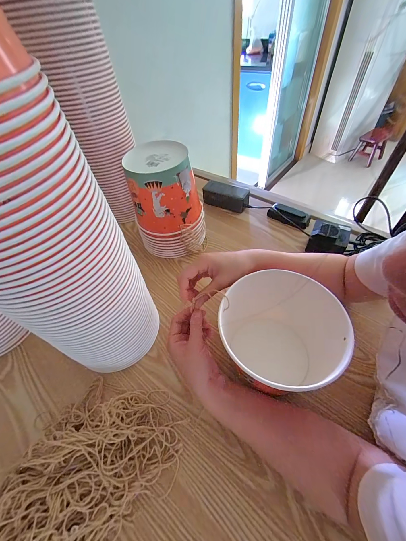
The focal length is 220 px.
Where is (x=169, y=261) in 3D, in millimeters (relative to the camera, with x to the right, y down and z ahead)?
(-80, -23, 540)

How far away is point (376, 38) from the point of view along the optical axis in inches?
64.20

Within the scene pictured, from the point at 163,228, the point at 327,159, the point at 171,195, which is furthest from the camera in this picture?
the point at 327,159

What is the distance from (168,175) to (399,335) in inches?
16.87

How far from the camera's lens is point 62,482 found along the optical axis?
10.62 inches

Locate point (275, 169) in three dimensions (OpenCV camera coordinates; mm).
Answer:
(688, -959, 2129)

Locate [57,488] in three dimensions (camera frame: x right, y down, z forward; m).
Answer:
(-0.172, 0.258, 0.265)

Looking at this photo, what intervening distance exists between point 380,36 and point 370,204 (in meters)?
1.63

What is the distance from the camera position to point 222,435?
0.33 m

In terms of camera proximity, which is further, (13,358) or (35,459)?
(13,358)

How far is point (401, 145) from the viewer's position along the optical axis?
83.5cm

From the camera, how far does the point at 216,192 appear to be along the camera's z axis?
0.62 metres

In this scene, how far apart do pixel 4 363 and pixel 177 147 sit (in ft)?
1.72

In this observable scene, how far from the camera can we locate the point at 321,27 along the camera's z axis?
168.4 cm

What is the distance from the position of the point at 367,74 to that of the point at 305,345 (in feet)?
8.19

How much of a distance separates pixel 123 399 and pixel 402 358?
39.2cm

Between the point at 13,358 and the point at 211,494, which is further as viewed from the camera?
the point at 13,358

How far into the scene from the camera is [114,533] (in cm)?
26.6

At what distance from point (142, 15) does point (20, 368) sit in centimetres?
82.1

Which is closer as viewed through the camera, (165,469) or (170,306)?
(165,469)

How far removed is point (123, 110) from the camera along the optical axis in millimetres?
499

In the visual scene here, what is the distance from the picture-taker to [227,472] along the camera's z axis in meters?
0.30

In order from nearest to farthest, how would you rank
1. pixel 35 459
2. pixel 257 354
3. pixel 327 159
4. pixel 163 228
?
pixel 35 459
pixel 257 354
pixel 163 228
pixel 327 159
